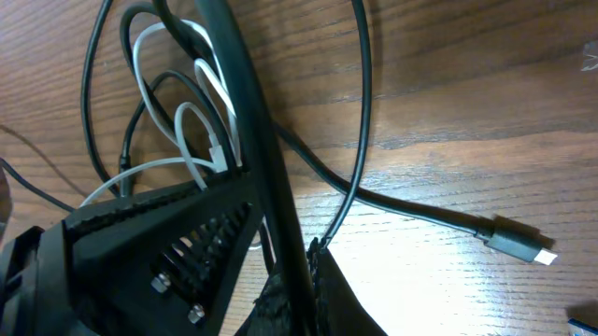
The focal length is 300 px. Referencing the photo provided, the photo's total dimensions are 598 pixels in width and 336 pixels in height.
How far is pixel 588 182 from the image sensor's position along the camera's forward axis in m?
0.13

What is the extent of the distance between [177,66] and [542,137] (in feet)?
0.67

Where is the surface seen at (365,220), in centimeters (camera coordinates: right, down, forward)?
(4.0, 3.1, 17.2)

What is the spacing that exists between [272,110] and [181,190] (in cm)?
7.4

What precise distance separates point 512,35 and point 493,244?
0.316ft

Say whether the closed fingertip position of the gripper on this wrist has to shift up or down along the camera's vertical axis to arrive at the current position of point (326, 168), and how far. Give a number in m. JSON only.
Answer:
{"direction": "up", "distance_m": 0.034}

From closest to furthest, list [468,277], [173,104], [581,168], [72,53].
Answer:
1. [581,168]
2. [468,277]
3. [173,104]
4. [72,53]

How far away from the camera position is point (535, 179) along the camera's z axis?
0.14 metres

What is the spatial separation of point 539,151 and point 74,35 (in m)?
0.31

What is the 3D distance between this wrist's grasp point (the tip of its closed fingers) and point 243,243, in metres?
0.05

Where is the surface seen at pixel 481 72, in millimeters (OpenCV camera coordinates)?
(84, -43, 136)

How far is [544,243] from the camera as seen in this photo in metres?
0.14

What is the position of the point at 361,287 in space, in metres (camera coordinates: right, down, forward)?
(0.039, 0.073, 0.182)

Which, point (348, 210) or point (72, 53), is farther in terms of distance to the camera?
point (72, 53)

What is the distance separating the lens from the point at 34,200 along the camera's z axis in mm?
301

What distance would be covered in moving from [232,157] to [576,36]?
6.58 inches

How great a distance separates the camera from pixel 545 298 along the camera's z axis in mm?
146

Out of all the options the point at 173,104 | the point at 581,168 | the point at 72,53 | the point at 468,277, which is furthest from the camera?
the point at 72,53

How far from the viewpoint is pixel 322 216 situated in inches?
7.16

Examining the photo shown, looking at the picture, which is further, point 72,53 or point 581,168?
point 72,53

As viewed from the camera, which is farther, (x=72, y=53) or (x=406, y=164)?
(x=72, y=53)

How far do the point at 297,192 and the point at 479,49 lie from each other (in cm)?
11.7

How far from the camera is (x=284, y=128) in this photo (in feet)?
0.59

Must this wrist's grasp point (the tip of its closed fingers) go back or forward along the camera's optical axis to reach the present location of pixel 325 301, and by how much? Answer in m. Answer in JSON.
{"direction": "back", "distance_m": 0.031}

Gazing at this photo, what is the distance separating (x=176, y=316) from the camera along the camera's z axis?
0.11 metres

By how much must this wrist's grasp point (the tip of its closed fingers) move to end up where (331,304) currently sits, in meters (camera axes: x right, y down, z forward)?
(0.007, -0.006, -0.033)

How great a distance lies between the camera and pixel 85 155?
25.5cm
